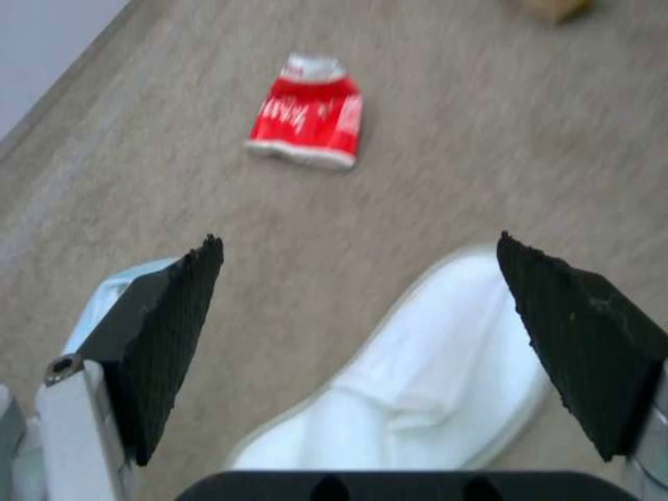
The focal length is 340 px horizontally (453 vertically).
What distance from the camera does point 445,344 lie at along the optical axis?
0.792ft

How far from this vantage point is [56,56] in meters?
0.740

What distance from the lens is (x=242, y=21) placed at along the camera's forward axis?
2.201 feet

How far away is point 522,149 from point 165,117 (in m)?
0.532

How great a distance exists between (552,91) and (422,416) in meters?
0.314

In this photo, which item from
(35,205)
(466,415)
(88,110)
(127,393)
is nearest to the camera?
(127,393)

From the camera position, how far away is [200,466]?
279 millimetres

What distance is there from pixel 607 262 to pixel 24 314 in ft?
2.049

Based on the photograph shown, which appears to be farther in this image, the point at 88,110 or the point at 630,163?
the point at 88,110

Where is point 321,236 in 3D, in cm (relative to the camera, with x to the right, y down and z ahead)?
(-1.3, -1.1, 35.9)

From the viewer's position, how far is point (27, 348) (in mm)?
390

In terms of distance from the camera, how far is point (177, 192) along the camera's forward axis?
1.501 feet

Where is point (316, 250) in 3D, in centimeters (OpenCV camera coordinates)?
(-1.7, 0.0, 35.2)

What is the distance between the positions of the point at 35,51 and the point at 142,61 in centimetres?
22.0

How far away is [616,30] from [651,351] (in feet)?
1.494

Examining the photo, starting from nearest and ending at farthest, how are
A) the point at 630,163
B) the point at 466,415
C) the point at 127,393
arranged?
the point at 127,393 → the point at 466,415 → the point at 630,163

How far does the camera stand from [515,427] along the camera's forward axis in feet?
0.706

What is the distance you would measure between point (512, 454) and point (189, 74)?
0.648 meters

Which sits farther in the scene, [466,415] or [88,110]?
[88,110]

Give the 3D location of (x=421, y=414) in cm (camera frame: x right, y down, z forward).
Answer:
(5.9, 8.3, 22.7)

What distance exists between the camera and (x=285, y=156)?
1.407 feet

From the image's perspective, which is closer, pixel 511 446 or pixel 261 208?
pixel 511 446

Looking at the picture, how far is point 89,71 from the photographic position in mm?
753
